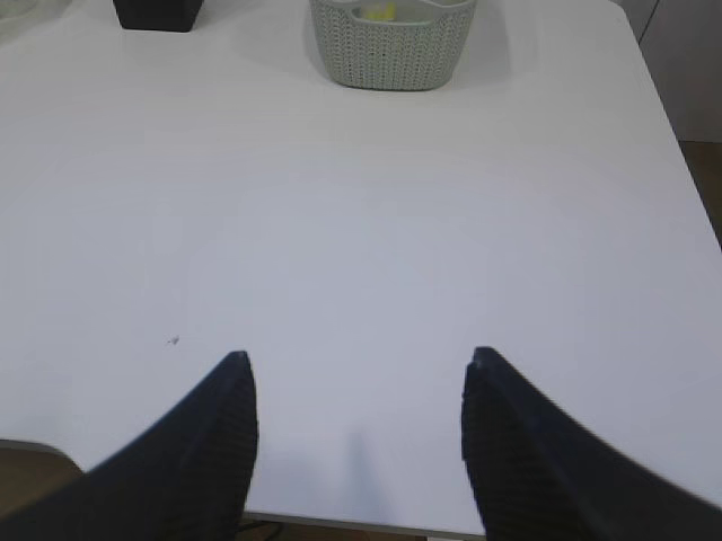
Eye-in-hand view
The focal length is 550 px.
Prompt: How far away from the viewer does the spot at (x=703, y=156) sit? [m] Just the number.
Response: 1.460

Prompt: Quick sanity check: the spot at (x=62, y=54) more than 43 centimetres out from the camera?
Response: Yes.

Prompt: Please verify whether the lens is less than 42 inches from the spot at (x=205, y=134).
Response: Yes.

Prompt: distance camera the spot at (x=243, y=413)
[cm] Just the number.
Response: 10.4

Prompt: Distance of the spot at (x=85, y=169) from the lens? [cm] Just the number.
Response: 46.2

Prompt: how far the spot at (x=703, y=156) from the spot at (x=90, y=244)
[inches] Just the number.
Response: 60.3

